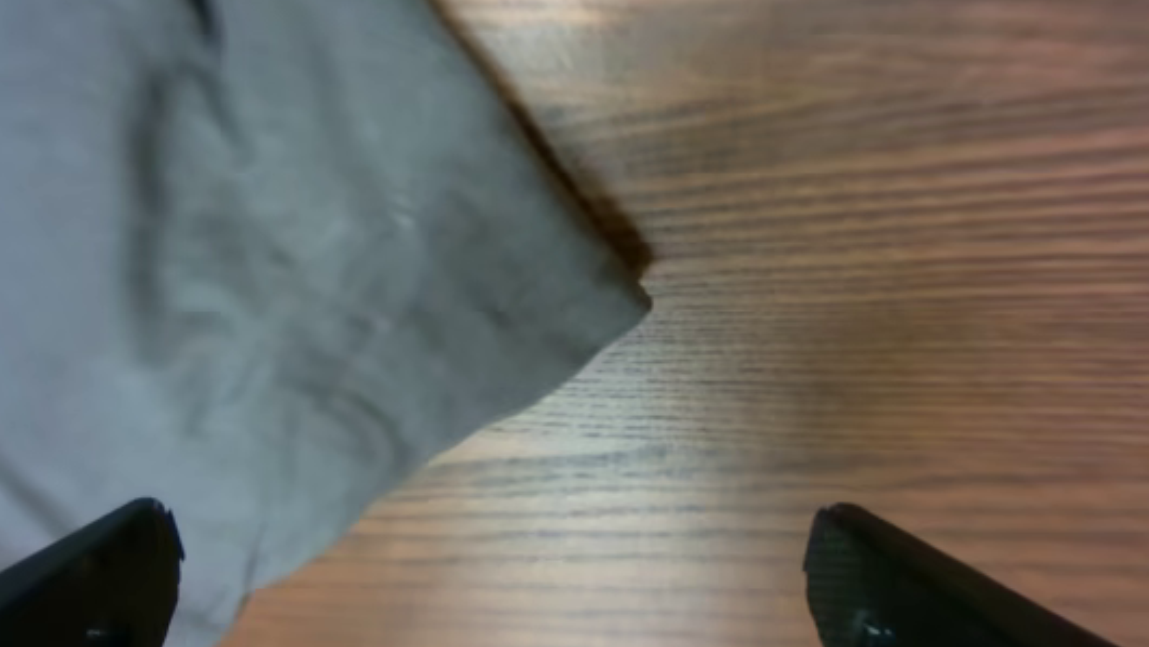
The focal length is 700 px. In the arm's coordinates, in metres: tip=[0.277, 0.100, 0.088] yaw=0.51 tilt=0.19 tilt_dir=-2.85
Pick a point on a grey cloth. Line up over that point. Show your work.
Grey cloth: pixel (206, 260)
Spot straight below the gripper: (559, 284)
Gap right in the picture ≈ -0.099 m
Gap up in the picture ≈ -0.001 m
Picture right, in the arm's axes = (cos(yaw), sin(yaw)) = (cos(0.51), sin(0.51)) = (0.873, 0.488)
Picture up, in the arm's axes = (-sin(yaw), cos(yaw)) = (-0.488, 0.873)
Move = gap right · picture right + gap up · picture up = -0.099 · (0.873, 0.488) + (-0.001) · (-0.488, 0.873) = (-0.086, -0.049) m
Goal = tip + move = (0.277, 0.100) + (-0.086, -0.049) = (0.191, 0.051) m
Length of the move = √((-0.086)² + (-0.049)²) = 0.099 m
Lined up already (within 0.02 m)? 0.099 ≥ 0.02, so no
